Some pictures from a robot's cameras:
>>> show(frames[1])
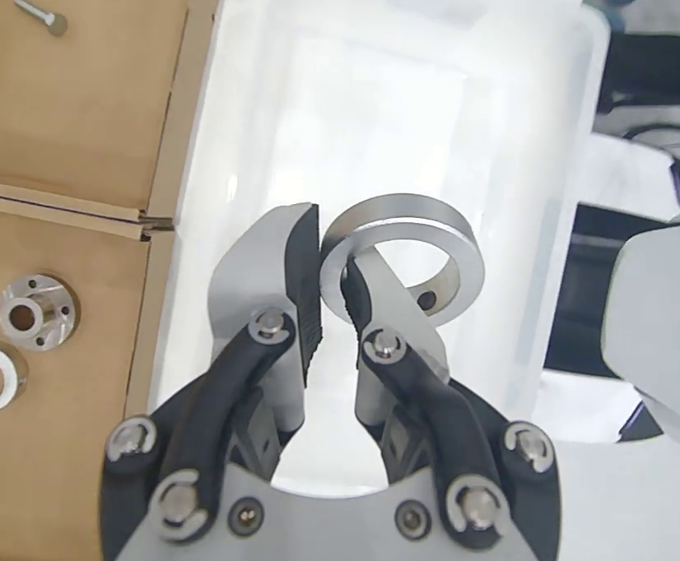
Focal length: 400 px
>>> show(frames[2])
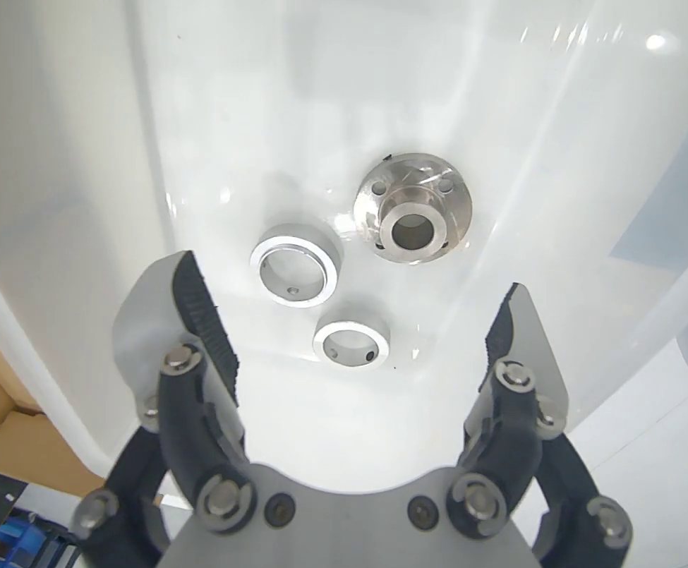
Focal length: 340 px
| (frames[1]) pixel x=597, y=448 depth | 47.4 inches |
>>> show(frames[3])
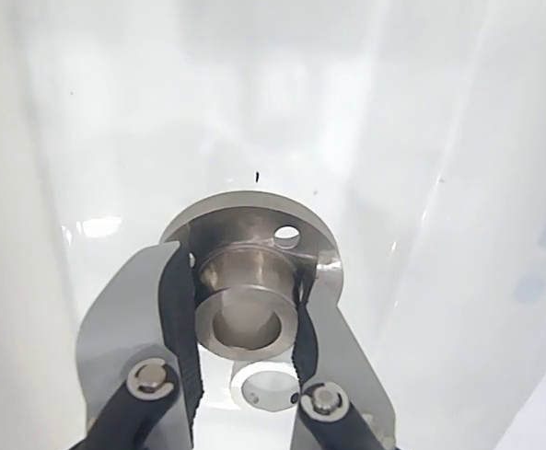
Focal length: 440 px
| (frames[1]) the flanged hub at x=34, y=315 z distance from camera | 10.8 inches |
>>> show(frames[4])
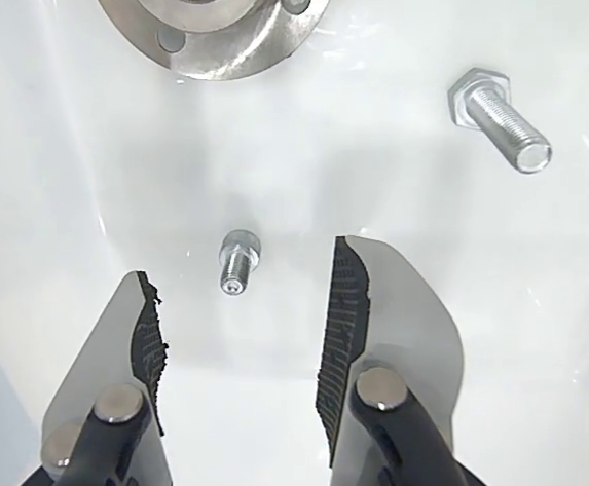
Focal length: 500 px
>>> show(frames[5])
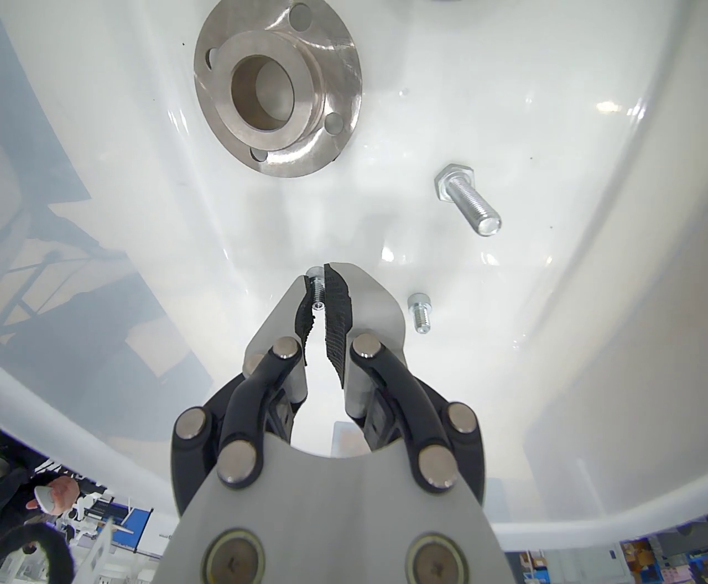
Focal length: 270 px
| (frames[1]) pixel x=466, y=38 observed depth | 11.6 inches |
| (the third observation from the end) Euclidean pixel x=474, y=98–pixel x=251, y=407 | 7.5 inches |
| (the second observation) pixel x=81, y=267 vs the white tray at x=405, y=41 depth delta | 2.5 inches |
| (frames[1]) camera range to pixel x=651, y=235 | 14.2 inches |
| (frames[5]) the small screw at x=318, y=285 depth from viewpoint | 5.1 inches |
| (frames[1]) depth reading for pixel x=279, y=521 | 2.5 inches |
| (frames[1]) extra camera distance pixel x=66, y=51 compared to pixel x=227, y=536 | 7.8 inches |
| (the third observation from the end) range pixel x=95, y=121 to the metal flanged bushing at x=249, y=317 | 4.4 inches |
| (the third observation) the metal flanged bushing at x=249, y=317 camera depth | 5.4 inches |
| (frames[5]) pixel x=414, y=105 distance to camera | 3.6 inches |
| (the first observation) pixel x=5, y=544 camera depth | 11.8 inches |
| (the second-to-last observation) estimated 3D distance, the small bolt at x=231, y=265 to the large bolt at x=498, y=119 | 3.3 inches |
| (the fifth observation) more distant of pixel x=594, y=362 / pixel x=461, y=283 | pixel x=594, y=362 |
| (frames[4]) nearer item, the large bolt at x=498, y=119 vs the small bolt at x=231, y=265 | the large bolt |
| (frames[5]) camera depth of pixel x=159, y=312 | 6.8 inches |
